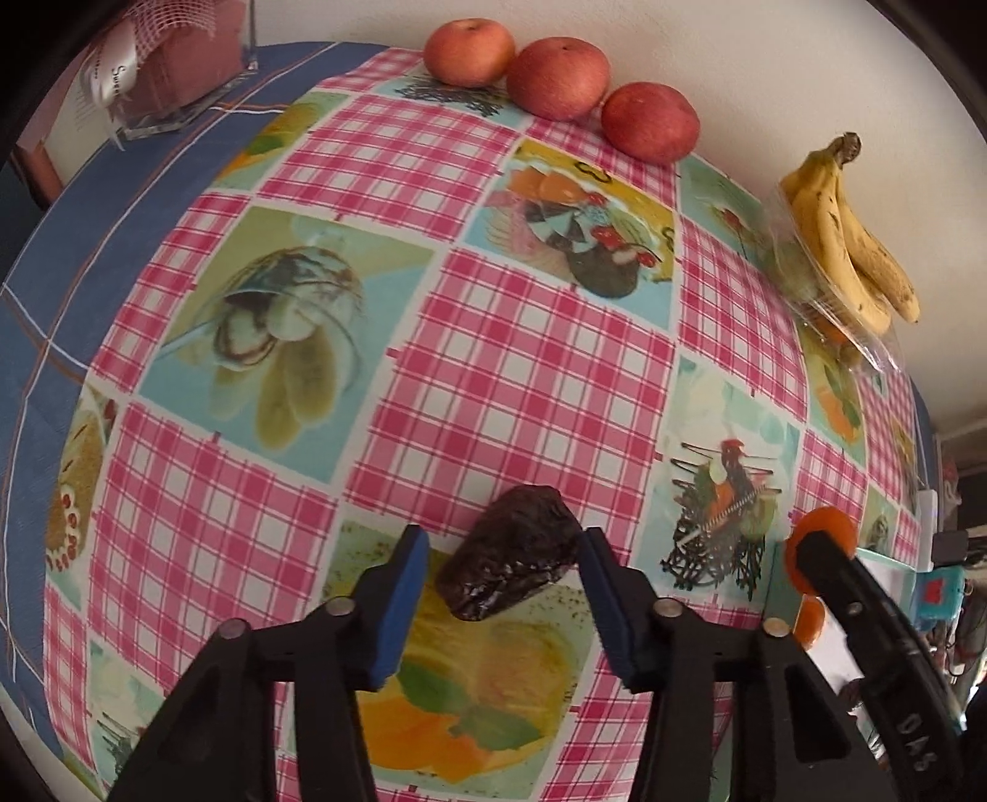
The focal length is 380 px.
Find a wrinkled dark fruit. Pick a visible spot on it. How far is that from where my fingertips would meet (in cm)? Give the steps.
Where the fingertips would meet: at (499, 533), depth ≈ 13.1 cm
Wrinkled dark fruit: at (508, 570), depth ≈ 11.6 cm
Ahead = object depth − fingertip depth = 11.6 − 13.1 = -1.5 cm
Right of the fingertips ≈ 0.3 cm
Down from the fingertips ≈ 0.9 cm
Total distance = √(ahead² + right² + down²) = √((-1.5)² + 0.3² + 0.9²) = 1.8 cm
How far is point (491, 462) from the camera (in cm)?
15.0
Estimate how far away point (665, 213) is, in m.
0.210
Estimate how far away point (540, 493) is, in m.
0.128
